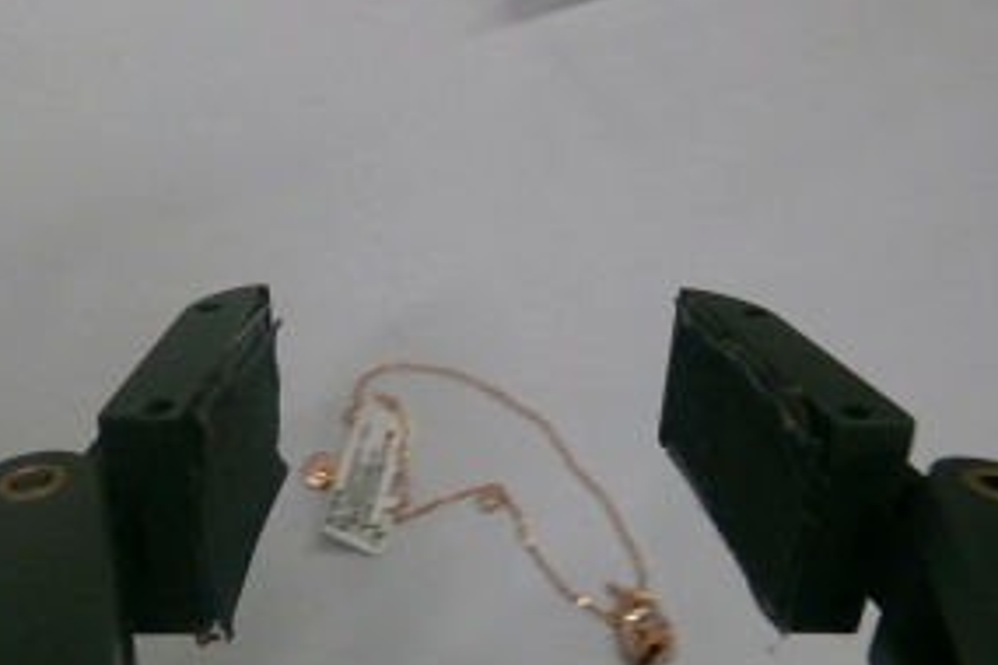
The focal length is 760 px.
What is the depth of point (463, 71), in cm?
22.5
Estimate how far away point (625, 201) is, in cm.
21.6
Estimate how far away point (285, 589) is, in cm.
14.0
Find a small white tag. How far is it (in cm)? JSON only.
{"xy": [369, 474], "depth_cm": 15.4}
